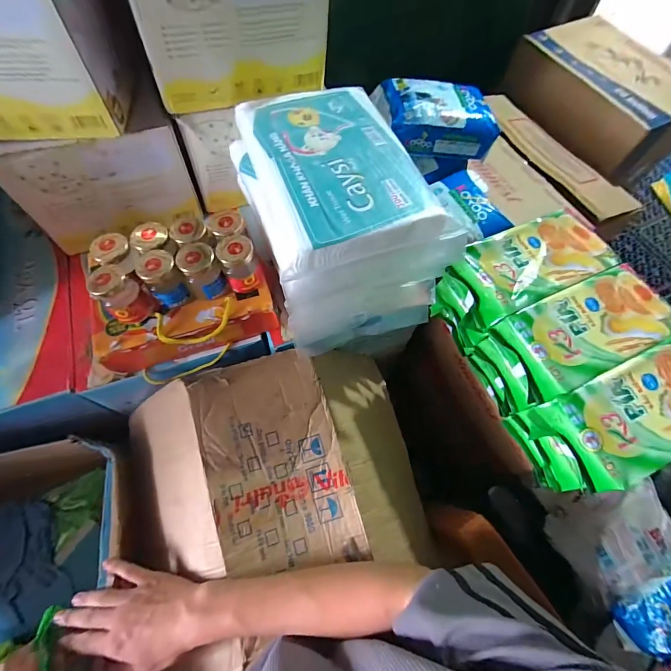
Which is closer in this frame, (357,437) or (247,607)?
(247,607)

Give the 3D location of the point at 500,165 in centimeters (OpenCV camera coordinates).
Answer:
(40.4, -41.6, 85.7)

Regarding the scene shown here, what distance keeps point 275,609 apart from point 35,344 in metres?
0.529

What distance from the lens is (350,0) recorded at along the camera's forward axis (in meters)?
0.968

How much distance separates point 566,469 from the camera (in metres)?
0.438

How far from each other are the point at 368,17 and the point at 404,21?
0.104 m

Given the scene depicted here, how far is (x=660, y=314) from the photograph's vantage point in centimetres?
44.3

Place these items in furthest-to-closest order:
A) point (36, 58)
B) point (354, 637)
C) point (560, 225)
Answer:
point (560, 225), point (36, 58), point (354, 637)

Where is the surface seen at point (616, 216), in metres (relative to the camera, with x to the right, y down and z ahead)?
(0.629, -0.266, 0.784)

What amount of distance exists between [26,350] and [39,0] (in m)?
0.450

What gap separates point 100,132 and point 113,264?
18.6cm

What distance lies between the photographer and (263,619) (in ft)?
1.261

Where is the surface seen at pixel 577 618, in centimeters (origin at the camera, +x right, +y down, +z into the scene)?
(38.4, 44.8, 55.5)

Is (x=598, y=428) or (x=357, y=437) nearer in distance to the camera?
(x=598, y=428)

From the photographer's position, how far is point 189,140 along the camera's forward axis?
1.782 feet

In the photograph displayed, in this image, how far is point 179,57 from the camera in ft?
1.466

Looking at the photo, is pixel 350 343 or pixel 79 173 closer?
pixel 79 173

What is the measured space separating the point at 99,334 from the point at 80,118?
0.283m

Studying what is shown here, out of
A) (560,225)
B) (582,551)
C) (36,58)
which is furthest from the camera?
(582,551)

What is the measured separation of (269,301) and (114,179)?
0.327 meters

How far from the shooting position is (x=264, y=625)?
0.380 m

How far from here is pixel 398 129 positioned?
0.665 metres

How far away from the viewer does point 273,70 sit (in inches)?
19.95
